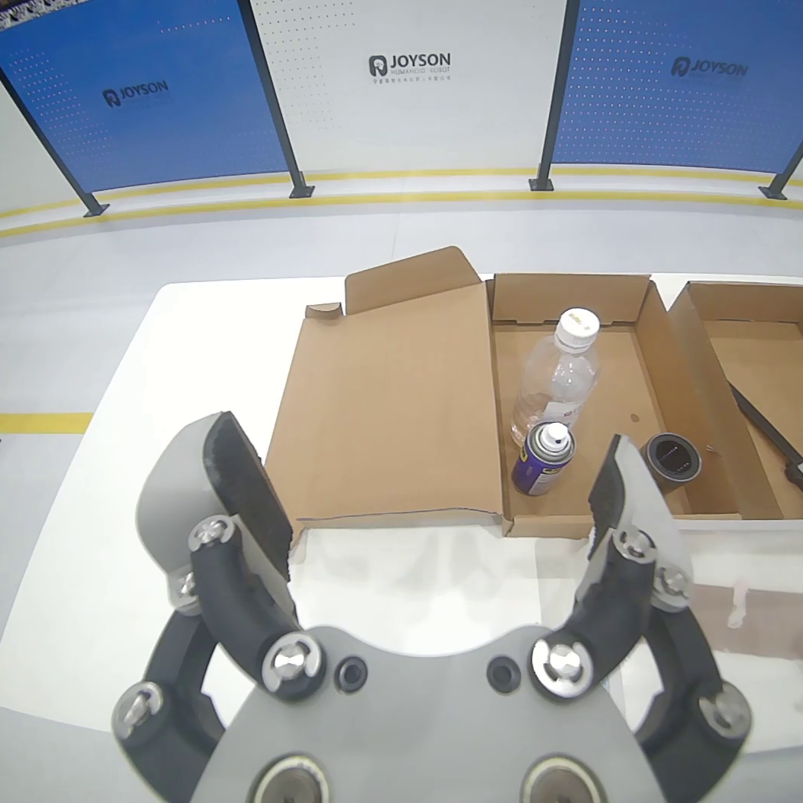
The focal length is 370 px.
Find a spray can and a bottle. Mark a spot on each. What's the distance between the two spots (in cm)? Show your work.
Spray can: pixel (547, 450), depth ≈ 31.2 cm
Bottle: pixel (560, 375), depth ≈ 30.3 cm
Offset across the image ≈ 6.4 cm
Depth offset = 31.2 - 30.3 = 0.9 cm
Straight-line distance = √(offset across the image² + depth offset²) = √(6.4² + 0.9²) = 6.5 cm
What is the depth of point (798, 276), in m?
1.710
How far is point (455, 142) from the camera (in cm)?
204.8
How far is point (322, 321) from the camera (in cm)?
52.7
